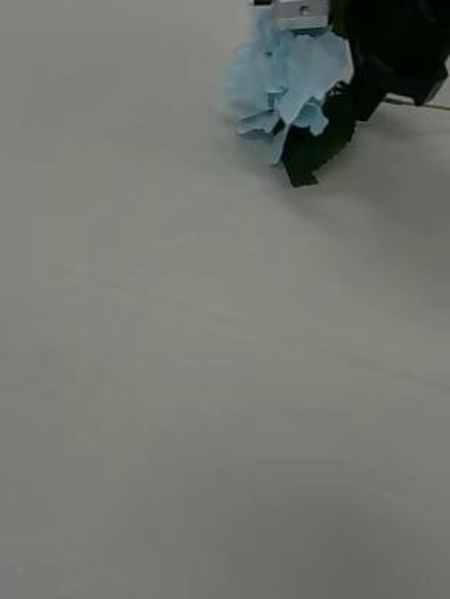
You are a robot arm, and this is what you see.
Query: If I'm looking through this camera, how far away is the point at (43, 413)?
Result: around 13.7 in
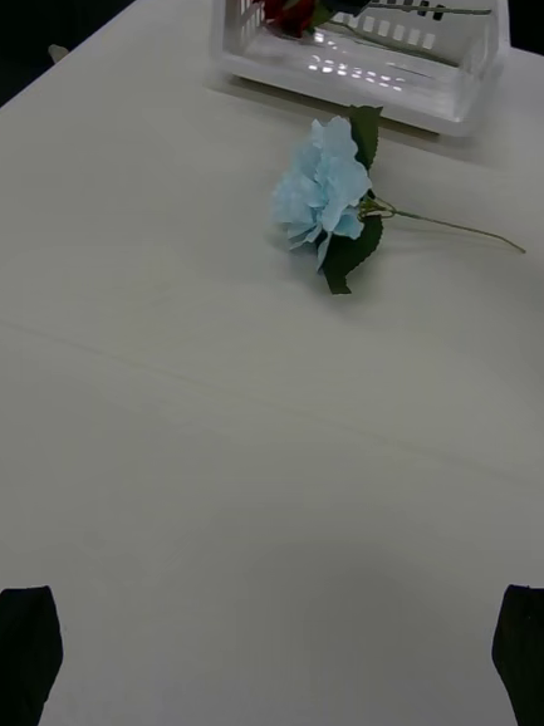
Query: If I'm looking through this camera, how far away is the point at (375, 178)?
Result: around 23.3 in
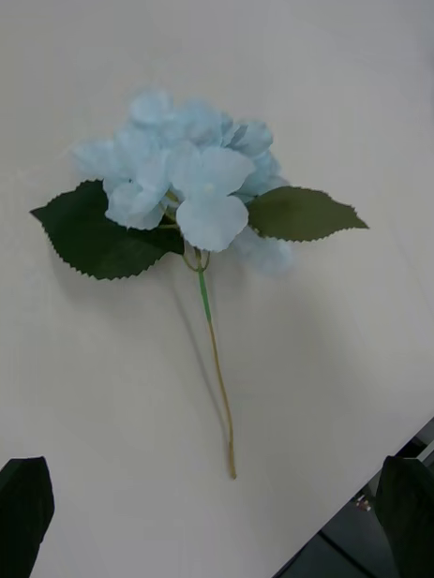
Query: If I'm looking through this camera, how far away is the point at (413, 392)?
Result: around 16.4 in
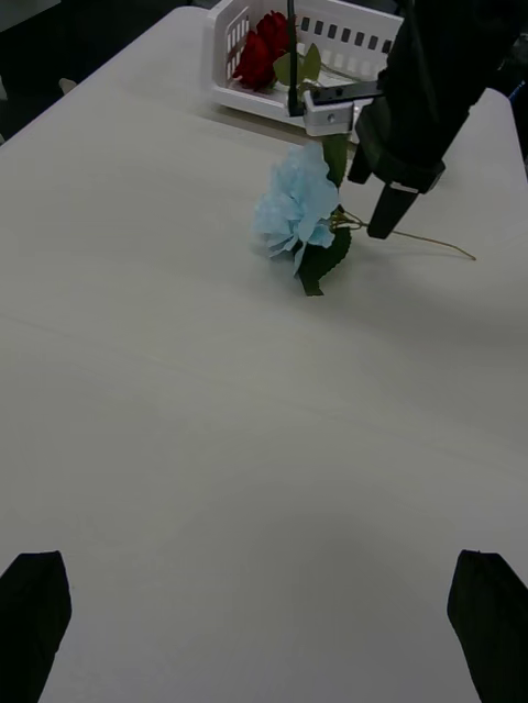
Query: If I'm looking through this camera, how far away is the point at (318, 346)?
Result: around 17.2 in
